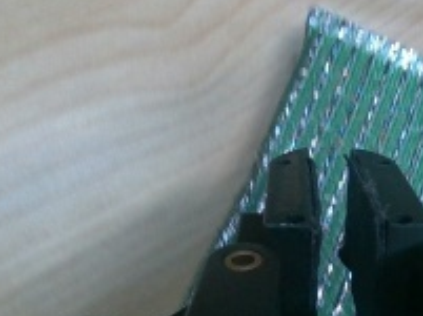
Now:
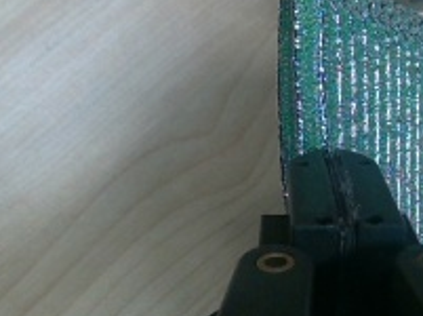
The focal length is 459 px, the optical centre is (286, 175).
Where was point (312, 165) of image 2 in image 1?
on the gripper
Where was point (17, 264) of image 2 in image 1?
out of view
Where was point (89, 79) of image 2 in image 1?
out of view
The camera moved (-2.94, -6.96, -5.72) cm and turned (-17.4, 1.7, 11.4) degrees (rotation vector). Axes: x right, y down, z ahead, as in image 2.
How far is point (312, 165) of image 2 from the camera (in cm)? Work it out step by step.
Match in image 1: it moves with the camera, so can't triangulate
Estimated depth ~ 10.9 cm
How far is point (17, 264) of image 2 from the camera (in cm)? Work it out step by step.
Match in image 1: out of view, so can't triangulate
Estimated depth ~ 18.7 cm
